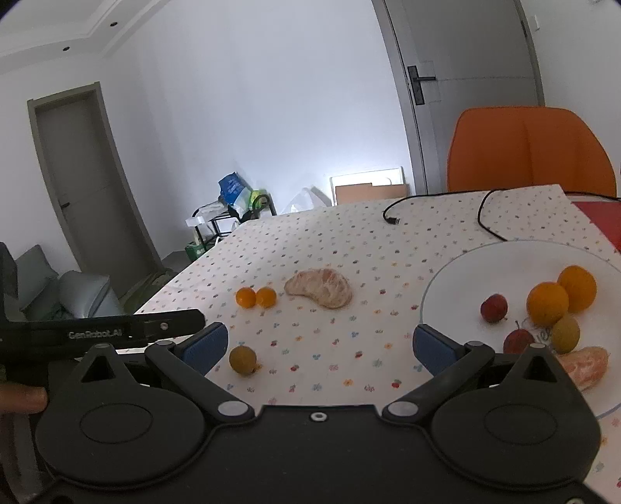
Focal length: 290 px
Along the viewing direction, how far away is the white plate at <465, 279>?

24.3 cm

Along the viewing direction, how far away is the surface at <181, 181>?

225.4 cm

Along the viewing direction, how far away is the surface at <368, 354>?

23.5 cm

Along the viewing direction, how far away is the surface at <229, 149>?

197.8 cm

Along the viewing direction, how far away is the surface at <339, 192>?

182.0 cm

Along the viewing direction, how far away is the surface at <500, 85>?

118.1 cm

